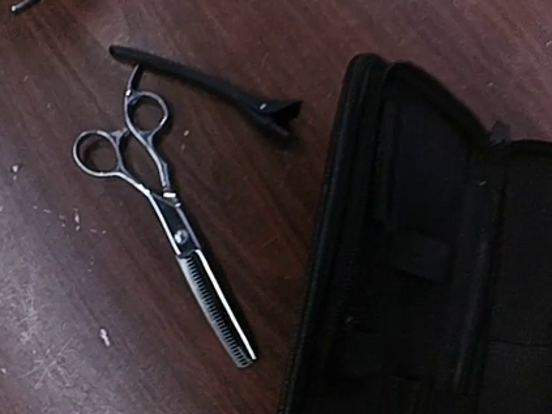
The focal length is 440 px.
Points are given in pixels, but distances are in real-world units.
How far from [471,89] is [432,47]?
0.117 ft

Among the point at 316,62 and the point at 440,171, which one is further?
the point at 316,62

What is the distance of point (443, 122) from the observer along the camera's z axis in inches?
8.47

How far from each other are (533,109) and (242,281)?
0.214 meters

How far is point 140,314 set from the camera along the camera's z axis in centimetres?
20.9

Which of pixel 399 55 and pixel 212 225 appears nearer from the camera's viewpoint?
pixel 212 225

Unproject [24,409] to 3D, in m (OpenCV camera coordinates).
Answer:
(-0.136, 0.105, 0.192)

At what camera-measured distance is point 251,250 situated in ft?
0.720

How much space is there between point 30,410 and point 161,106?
178 mm

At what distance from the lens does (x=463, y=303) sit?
0.683ft

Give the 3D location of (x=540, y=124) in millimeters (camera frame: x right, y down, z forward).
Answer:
(172, -55, 250)

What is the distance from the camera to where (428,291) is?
199 millimetres

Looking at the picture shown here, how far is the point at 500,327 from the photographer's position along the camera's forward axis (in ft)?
0.688

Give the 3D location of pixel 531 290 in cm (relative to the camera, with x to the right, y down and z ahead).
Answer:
(14.0, 4.6, 21.2)

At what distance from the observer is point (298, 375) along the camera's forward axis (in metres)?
0.159

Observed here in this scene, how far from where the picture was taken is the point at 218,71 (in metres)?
0.237

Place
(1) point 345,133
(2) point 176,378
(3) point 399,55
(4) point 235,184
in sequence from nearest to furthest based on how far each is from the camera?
(1) point 345,133, (2) point 176,378, (4) point 235,184, (3) point 399,55

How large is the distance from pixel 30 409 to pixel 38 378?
0.74 inches

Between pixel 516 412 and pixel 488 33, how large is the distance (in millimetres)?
240

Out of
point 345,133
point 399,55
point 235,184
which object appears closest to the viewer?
point 345,133

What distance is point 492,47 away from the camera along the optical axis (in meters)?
0.258

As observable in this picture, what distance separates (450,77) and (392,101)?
8.6 cm
